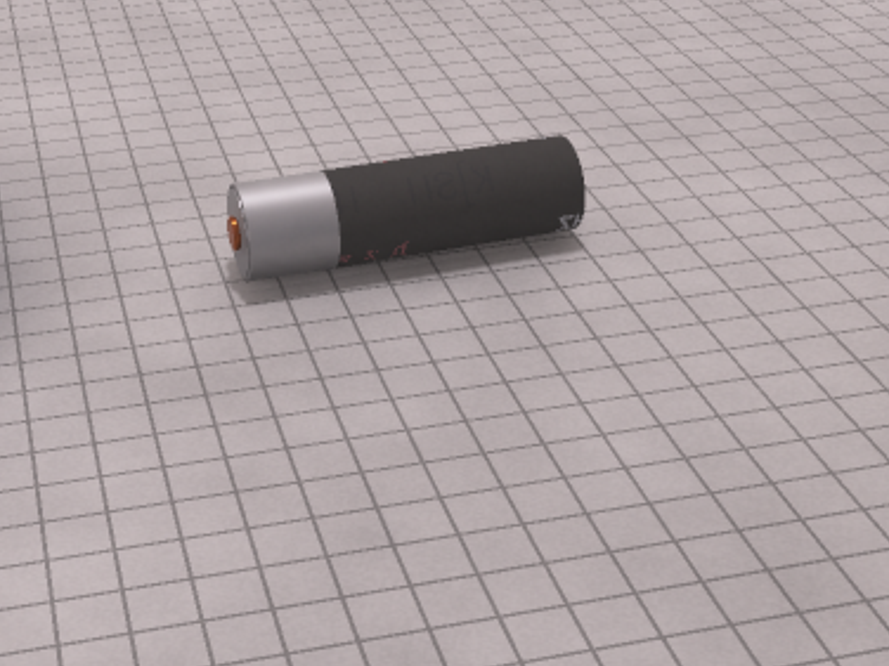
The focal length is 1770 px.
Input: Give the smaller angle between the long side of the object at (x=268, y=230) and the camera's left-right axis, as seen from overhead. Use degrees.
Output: 19
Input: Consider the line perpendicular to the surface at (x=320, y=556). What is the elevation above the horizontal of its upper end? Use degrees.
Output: 90
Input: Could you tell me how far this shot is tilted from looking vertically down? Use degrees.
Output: 61
